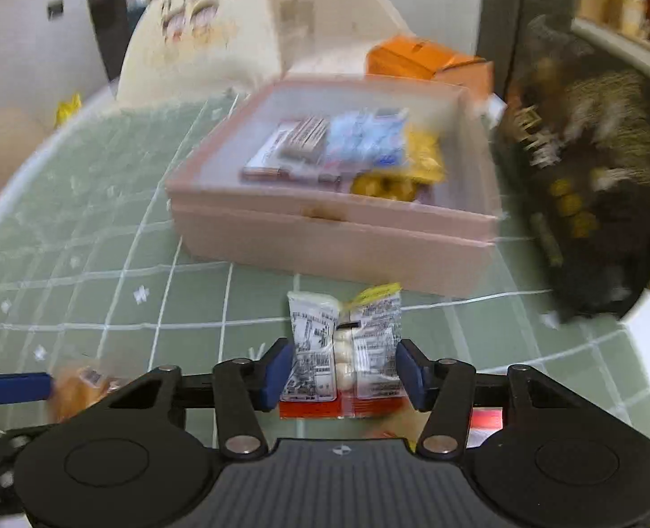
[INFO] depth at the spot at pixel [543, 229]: 20cm
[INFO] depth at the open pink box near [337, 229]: 18cm
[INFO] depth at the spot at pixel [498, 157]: 30cm
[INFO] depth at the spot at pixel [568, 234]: 17cm
